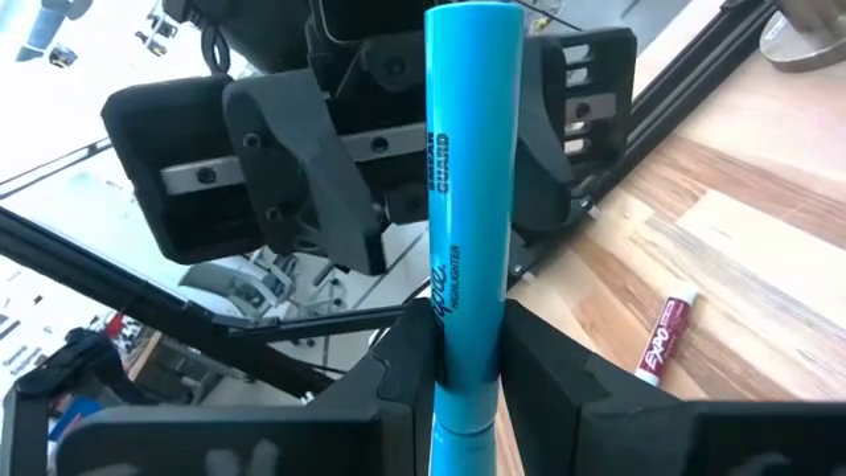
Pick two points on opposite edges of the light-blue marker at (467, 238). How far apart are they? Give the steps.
True size ~ 1.5 cm
Edge pixels: (430, 238), (509, 238)
Apparent size = 509 - 430 = 79 px
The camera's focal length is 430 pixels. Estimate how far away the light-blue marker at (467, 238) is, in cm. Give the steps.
Distance = focal length * true size / apparent size = 430 * 1.5 / 79 = 8.2 cm
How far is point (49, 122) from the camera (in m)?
3.19
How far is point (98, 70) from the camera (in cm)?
333.2
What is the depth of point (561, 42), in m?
0.16
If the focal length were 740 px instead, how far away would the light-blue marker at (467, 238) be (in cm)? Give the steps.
Distance = focal length * true size / apparent size = 740 * 1.5 / 79 = 14.1 cm
